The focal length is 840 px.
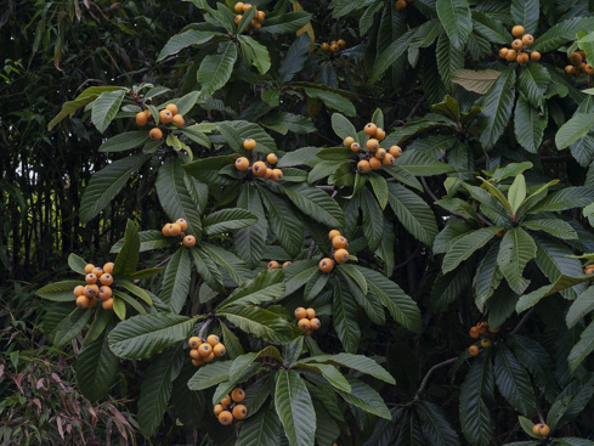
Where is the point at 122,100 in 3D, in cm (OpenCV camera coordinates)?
(-30, -21, 143)

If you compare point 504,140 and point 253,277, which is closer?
point 253,277

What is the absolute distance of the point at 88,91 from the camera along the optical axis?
1.44 meters

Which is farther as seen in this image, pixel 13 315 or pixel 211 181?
pixel 13 315

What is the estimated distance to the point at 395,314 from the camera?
145 cm

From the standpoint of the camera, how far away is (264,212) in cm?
146

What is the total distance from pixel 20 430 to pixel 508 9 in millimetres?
1494

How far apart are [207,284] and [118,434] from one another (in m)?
0.93

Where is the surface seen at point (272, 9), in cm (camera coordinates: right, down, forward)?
(-6, -48, 191)

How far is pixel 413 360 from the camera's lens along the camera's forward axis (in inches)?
68.7

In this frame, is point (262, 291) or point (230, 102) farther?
point (230, 102)

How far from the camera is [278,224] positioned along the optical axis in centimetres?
145

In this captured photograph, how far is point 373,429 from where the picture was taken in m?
1.67

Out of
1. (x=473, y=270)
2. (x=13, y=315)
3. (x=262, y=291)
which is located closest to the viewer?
(x=262, y=291)

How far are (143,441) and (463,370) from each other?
86cm

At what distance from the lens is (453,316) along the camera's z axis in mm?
1913

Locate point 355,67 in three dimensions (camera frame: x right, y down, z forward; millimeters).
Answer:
(142, -380, 2076)

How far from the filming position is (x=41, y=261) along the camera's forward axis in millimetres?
2647

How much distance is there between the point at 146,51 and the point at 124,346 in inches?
56.6

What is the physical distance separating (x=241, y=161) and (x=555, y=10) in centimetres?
79

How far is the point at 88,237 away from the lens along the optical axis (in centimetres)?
262

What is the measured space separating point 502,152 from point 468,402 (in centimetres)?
50

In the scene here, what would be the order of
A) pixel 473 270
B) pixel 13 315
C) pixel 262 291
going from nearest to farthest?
pixel 262 291, pixel 473 270, pixel 13 315
